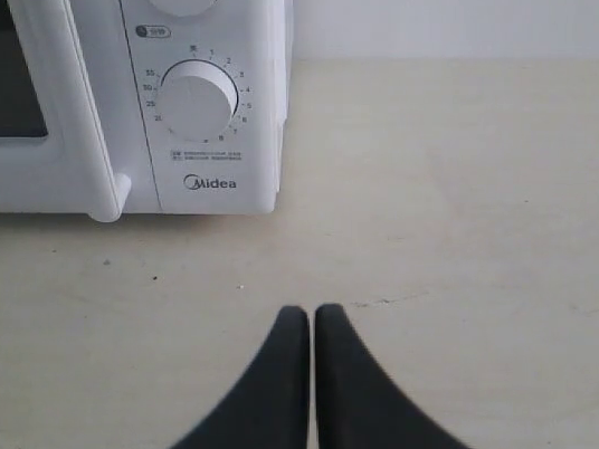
Is point [226, 366] less than 0.5 metres away from where the picture was taken? Reply YES or NO.
YES

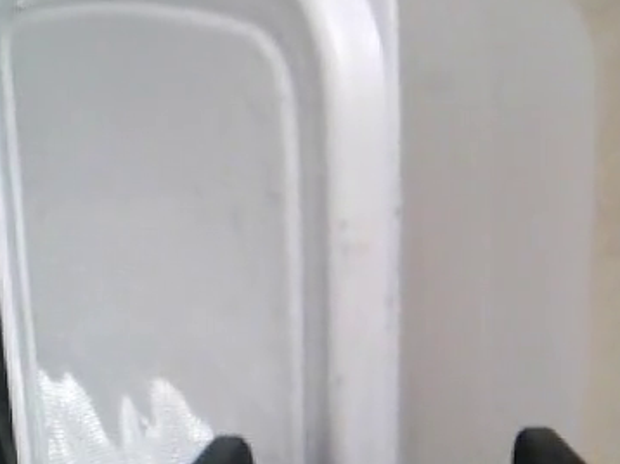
Is point [9, 423] less than 0.2 metres away from where the picture was taken? Reply YES or NO.
NO

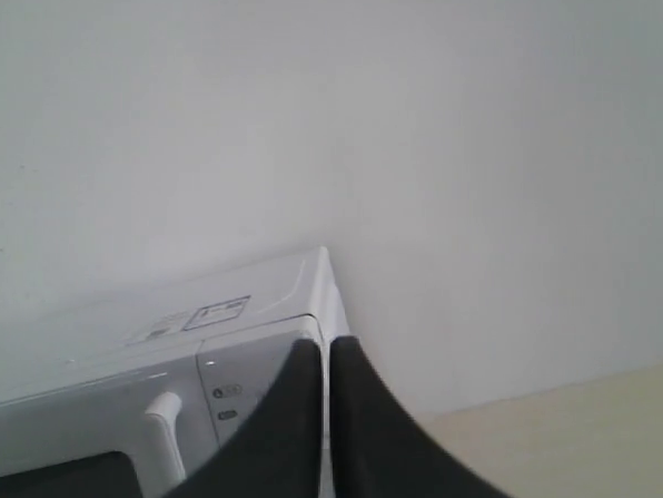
Is point [284, 165] less than 0.29 metres away from where the picture was taken? Reply YES or NO.
NO

